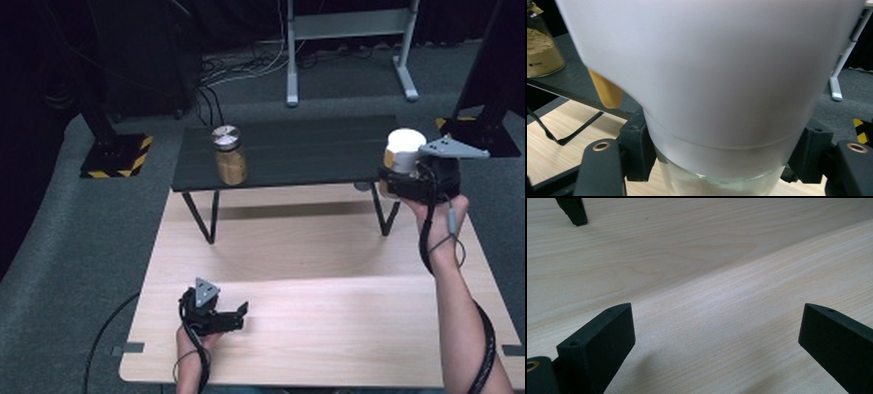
From where the picture was taken, the frosted white lid at pixel <711, 82> is about 42 mm away.
The estimated distance from the surface at <624, 143> to the frosted white lid at pixel <711, 82> is 48 mm.
Comparing the surface at <853, 151> and the surface at <555, 78>, the more distant object is the surface at <555, 78>.
Checking the surface at <766, 74> against the surface at <864, 90>, the one with less depth is the surface at <766, 74>.
Seen from the camera, the surface at <781, 99> lies at a depth of 47 mm.
As for the surface at <860, 109> and the surface at <624, 143>, the farther away is the surface at <860, 109>.
A straight line from the surface at <555, 78> to the surface at <766, 74> would be 308 mm long.
